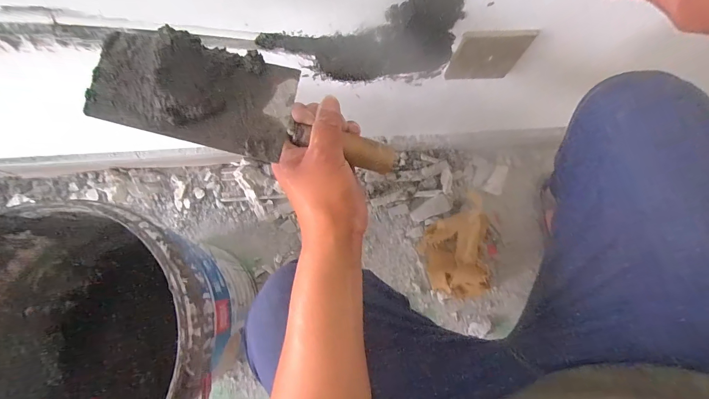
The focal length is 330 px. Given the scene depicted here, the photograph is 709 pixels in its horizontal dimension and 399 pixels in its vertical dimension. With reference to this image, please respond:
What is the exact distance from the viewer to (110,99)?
248 millimetres

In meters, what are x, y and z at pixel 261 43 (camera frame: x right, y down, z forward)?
(-0.109, -0.184, 0.394)

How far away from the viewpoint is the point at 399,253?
719mm

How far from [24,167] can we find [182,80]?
681 mm

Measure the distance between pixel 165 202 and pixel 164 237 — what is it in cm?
38.9

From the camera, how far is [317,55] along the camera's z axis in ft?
1.37

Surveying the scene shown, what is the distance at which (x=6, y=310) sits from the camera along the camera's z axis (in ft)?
1.45

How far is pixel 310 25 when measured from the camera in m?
0.36

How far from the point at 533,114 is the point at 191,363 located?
0.66m

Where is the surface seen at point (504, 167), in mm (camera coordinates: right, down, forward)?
(338, -73, 749)

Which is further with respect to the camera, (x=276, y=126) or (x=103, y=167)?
(x=103, y=167)

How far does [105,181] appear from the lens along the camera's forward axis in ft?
2.34

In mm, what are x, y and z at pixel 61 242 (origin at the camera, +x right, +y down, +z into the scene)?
(-407, 60, 462)

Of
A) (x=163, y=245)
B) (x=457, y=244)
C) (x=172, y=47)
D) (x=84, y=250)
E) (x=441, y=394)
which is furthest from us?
(x=457, y=244)

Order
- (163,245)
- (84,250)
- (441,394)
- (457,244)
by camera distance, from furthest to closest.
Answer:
(457,244), (84,250), (163,245), (441,394)

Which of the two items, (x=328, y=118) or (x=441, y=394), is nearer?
(x=328, y=118)

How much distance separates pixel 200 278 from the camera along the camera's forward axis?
392mm

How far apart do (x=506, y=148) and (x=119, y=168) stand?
85.4 centimetres

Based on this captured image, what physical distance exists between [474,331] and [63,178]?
0.92 metres

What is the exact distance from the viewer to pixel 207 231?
2.375ft

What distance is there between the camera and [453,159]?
2.397 feet

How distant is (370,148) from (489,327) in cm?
54.2

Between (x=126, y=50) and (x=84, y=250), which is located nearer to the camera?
(x=126, y=50)
